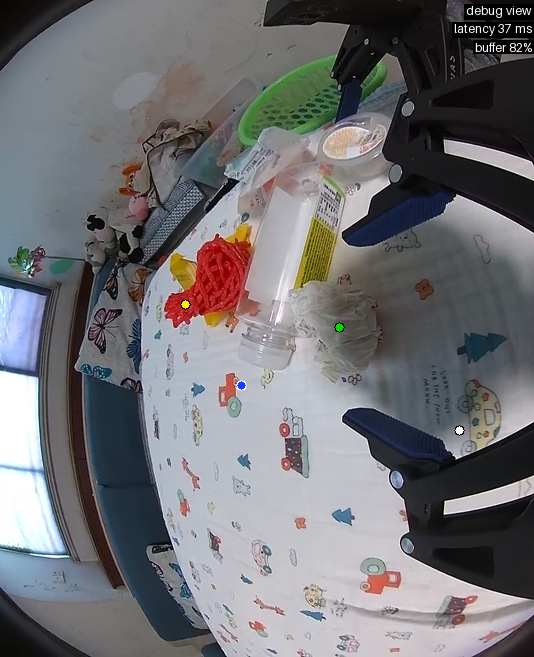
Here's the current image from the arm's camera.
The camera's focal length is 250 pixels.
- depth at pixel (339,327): 12.9 cm
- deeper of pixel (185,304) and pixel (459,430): pixel (185,304)
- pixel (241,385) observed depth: 23.9 cm
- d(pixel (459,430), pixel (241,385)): 19.1 cm
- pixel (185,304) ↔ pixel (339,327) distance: 12.1 cm
